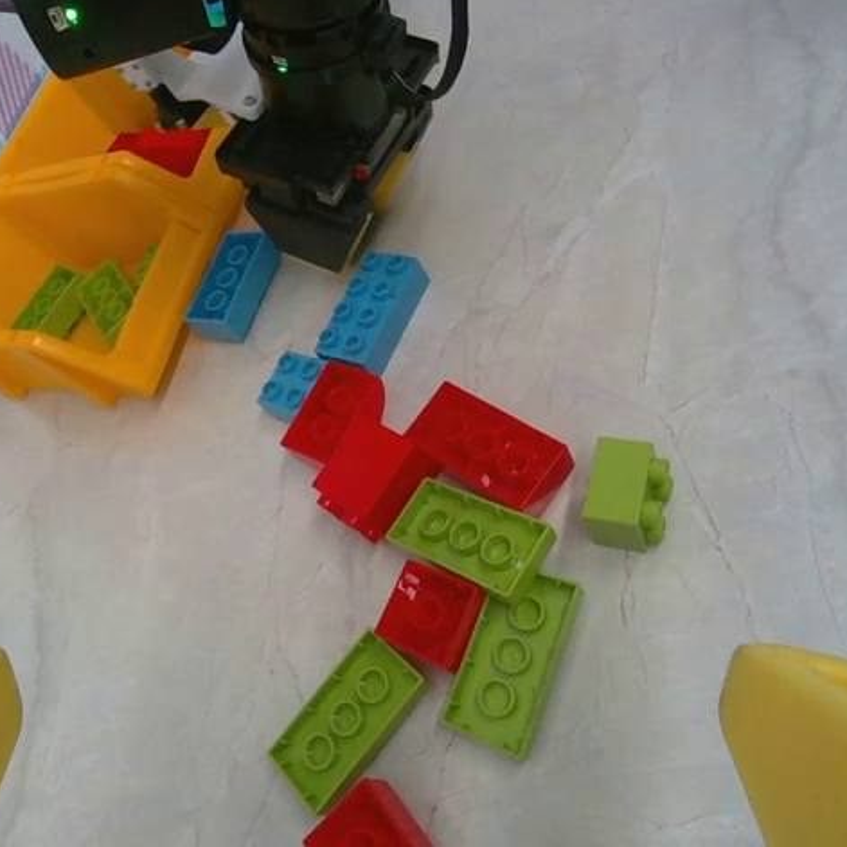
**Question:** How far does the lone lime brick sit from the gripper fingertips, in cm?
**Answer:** 17.6 cm

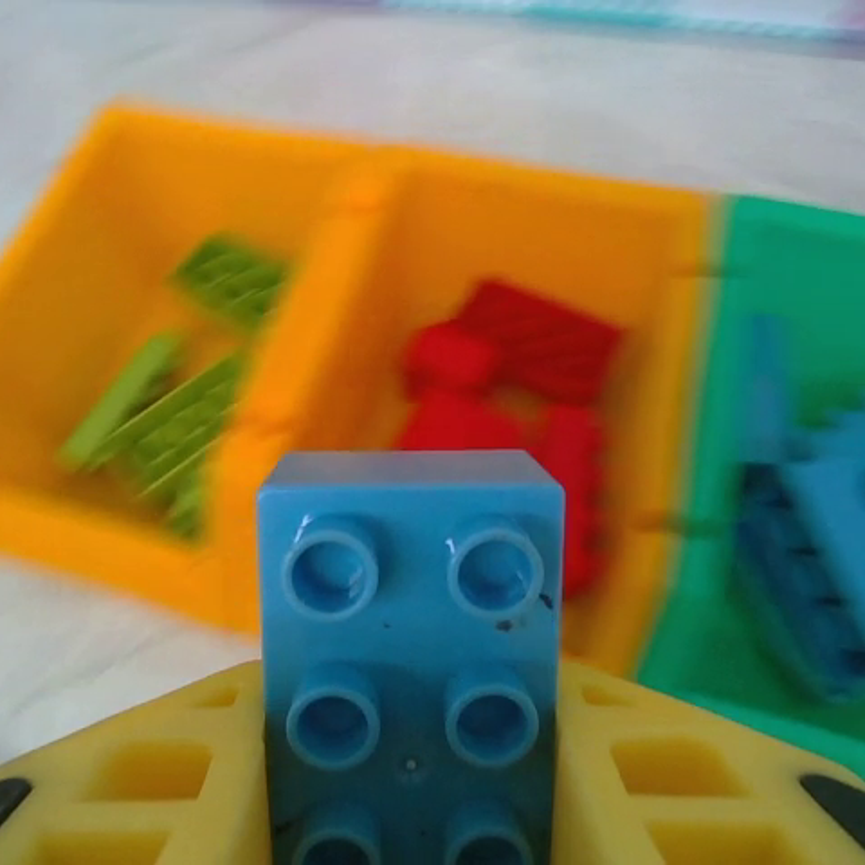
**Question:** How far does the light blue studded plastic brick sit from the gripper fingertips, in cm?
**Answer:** 2.5 cm

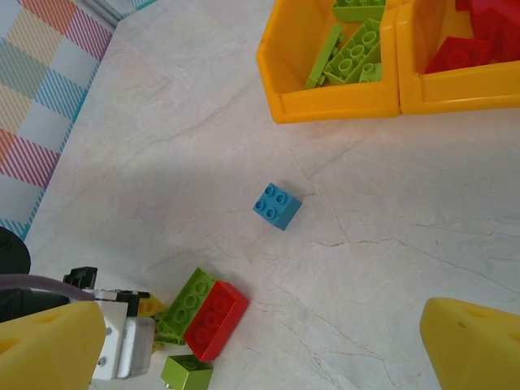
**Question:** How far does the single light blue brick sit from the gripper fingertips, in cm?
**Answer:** 20.2 cm

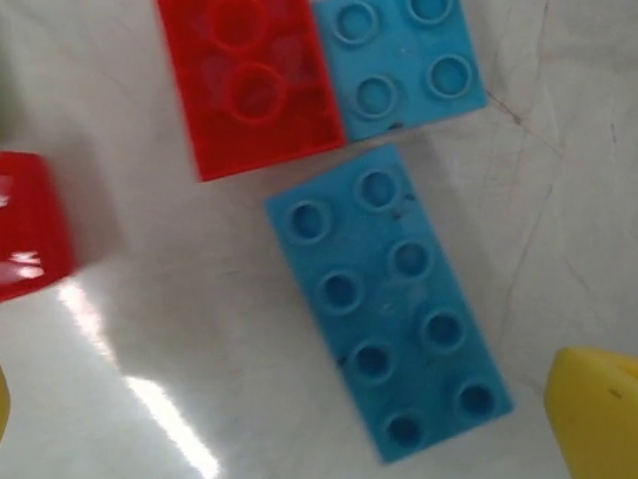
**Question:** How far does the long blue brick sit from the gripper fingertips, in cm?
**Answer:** 3.6 cm

